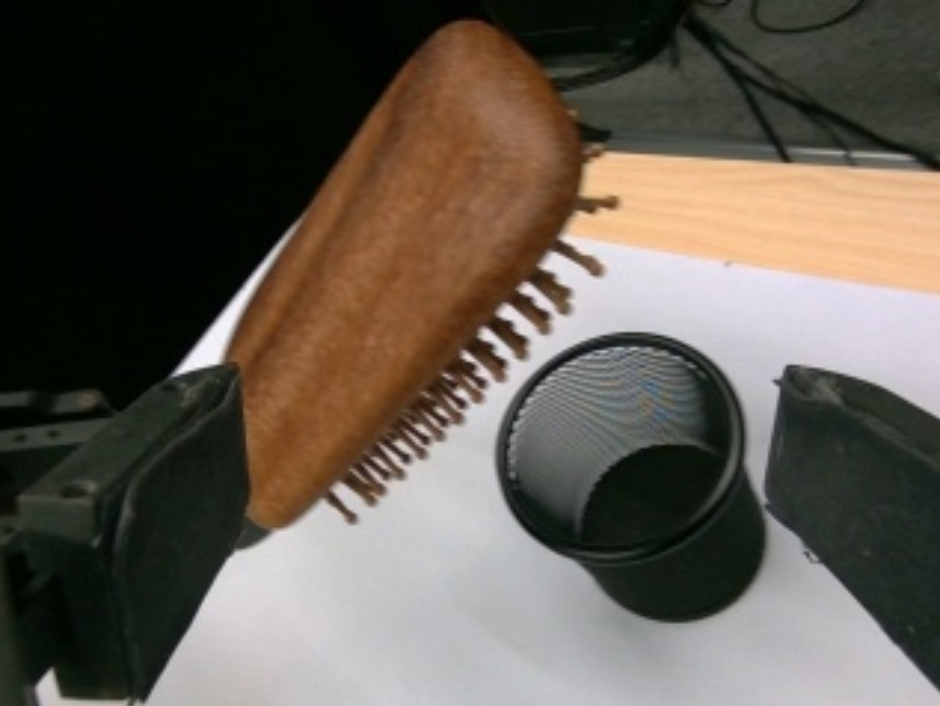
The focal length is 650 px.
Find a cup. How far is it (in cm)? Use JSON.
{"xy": [624, 476], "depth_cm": 31.8}
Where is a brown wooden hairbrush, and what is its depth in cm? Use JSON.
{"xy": [425, 232], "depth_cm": 12.7}
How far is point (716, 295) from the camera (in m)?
0.36
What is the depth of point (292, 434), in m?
0.15
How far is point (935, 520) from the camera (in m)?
0.07
